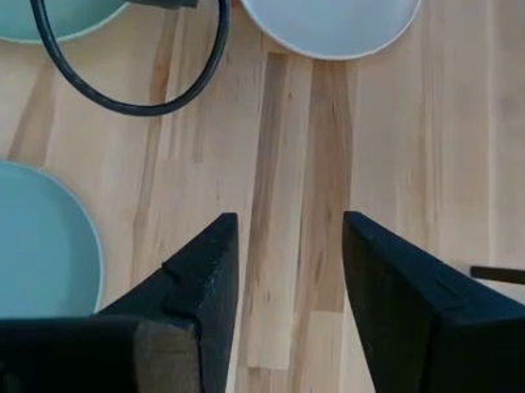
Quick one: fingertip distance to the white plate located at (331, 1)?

About 36 cm.

